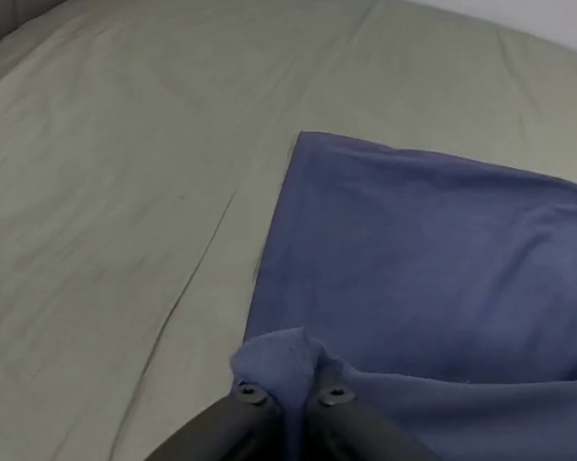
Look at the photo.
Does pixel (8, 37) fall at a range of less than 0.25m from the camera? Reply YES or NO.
NO

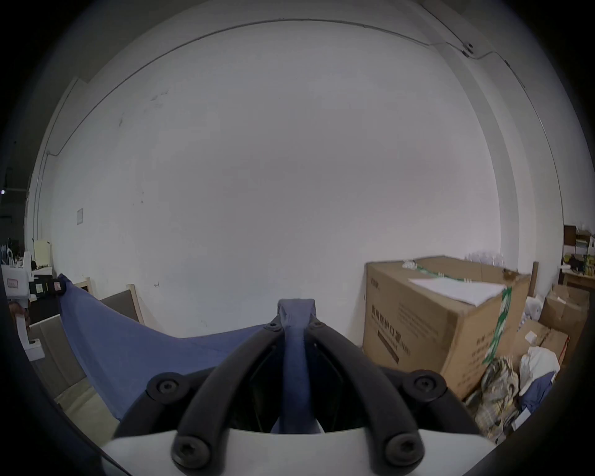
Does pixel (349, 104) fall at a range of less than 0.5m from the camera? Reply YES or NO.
NO

